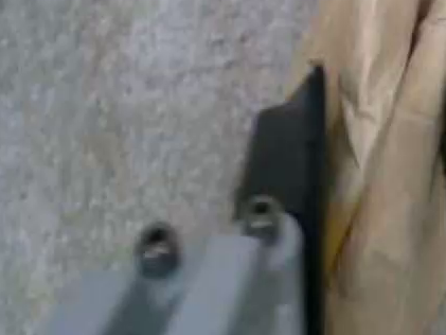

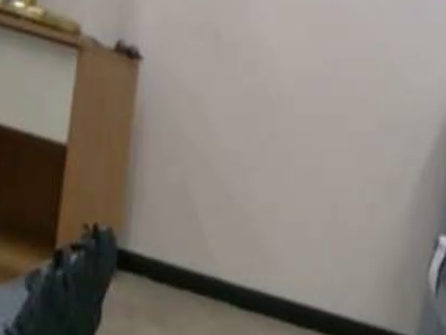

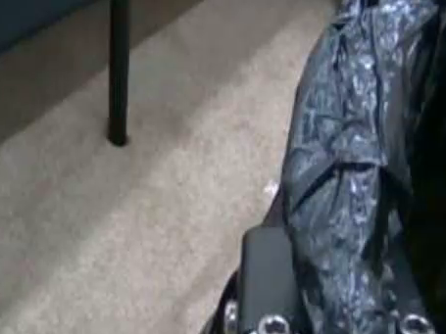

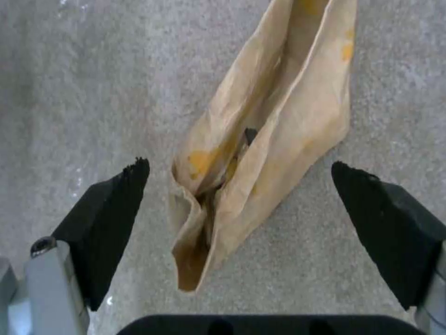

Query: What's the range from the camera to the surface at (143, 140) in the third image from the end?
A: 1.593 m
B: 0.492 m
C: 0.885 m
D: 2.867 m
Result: A
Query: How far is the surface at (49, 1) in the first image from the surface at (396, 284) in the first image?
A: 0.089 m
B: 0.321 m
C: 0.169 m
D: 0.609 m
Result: C
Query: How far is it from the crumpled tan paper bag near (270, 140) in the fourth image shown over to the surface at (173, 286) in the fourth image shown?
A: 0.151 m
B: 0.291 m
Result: A
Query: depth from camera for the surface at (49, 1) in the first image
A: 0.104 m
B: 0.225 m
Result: B
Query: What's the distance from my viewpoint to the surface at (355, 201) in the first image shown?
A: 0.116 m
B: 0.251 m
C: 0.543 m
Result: A
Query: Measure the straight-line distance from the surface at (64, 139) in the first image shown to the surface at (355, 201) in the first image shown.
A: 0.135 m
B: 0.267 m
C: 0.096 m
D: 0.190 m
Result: A
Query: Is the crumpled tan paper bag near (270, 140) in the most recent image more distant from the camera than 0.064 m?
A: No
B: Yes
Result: B
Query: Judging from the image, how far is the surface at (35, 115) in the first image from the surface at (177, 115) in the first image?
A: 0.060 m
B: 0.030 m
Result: A
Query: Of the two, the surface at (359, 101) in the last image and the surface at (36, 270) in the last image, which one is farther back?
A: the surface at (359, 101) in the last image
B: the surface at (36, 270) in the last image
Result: A
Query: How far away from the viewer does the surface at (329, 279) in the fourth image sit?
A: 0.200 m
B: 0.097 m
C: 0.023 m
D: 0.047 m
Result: A
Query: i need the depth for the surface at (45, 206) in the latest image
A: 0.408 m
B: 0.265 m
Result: B
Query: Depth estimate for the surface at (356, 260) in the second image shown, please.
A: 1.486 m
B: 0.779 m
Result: A
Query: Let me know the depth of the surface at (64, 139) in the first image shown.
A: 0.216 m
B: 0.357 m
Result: A
